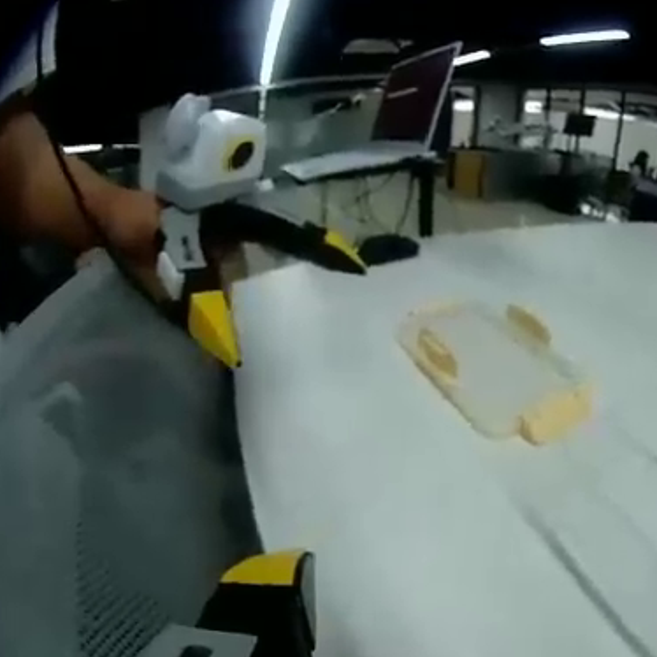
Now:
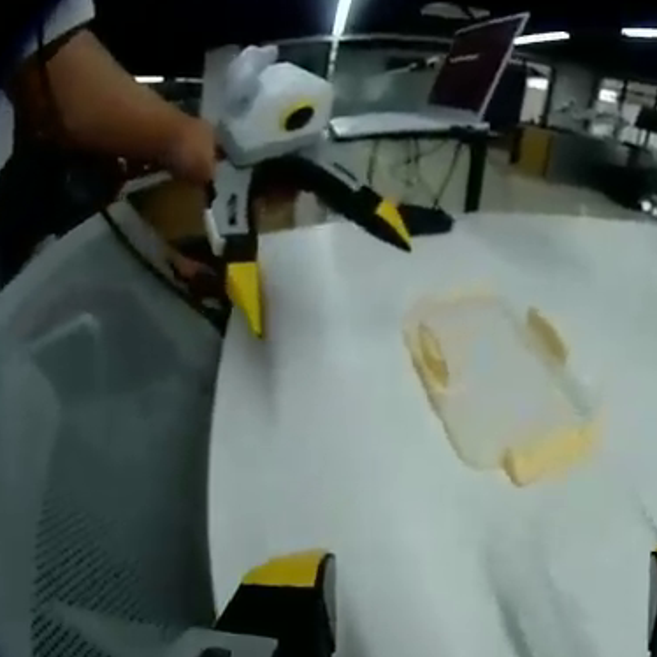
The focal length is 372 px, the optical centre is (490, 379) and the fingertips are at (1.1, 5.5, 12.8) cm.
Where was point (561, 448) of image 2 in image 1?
[564, 411]
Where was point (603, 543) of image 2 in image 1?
[623, 480]
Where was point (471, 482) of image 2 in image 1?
[493, 449]
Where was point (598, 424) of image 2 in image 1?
[588, 387]
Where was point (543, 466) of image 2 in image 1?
[554, 427]
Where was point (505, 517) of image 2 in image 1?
[530, 471]
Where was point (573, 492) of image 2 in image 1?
[584, 444]
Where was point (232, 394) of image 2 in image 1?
[251, 419]
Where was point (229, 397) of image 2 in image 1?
[249, 423]
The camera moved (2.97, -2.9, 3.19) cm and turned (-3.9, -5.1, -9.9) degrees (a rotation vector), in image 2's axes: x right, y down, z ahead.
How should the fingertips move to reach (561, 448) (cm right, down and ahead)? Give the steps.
Same point in image 1: (564, 411)
Lens distortion: small
Corrected for the turn = (564, 411) rotated by (3.9, 5.1, 9.9) degrees = (594, 401)
Disparity in y = 401 − 448 = -47 px
Pixels from centre = 401 − 379 = 22 px
Depth = (focal length × move down − pixels from centre × move ahead) ÷ disparity = (372 × (-2.9) − 22 × 3.19) ÷ (-47) = (-1078.8 − 70.18) ÷ (-47) = -1148.98 ÷ (-47) = 24.4 cm
Right of the camera ≈ 4.8 cm
Down from the camera ≈ 4.7 cm
From the fingertips = (right, down, depth) − fingertips = (4.8, 4.7, 24.4) − (1.1, 5.5, 12.8) = (3.7, -0.8, 11.6) cm
Would the fingertips close on that exact spot? no
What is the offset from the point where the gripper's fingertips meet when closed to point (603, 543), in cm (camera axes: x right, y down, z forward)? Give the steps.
Same point in image 1: (623, 480)
Lens distortion: too large to triangulate
Depth ≈ 19.3 cm
Right of the camera ≈ 6.5 cm
Down from the camera ≈ 9.5 cm
From the fingertips = (right, down, depth) − fingertips = (6.5, 9.5, 19.3) − (1.1, 5.5, 12.8) = (5.4, 4.0, 6.5) cm
Would the fingertips close on that exact spot? no
